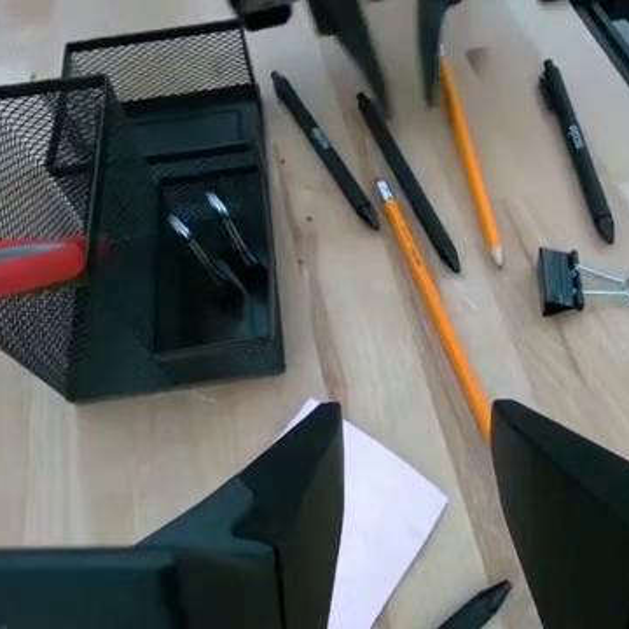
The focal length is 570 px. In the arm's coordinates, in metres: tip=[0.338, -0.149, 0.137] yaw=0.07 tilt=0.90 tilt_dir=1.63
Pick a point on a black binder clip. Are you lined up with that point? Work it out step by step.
Black binder clip: at (577, 278)
Where the gripper would land if it went straight down: (387, 546)
Error right in the image ≈ 0.096 m
Error up in the image ≈ 0.122 m
Image right, in the arm's axes = (cos(yaw), sin(yaw)) = (cos(0.07), sin(0.07)) = (0.998, 0.070)
Image up, in the arm's axes = (-sin(yaw), cos(yaw)) = (-0.070, 0.998)
Move = error right × image right + error up × image up = 0.096 × (0.998, 0.070) + 0.122 × (-0.070, 0.998) = (0.087, 0.128) m
New position = tip + move = (0.338, -0.149) + (0.087, 0.128) = (0.425, -0.021) m
Length of the move = √(0.087² + 0.128²) = 0.155 m
Lined up (within 0.02 m)? 0.155 ≥ 0.02, so no
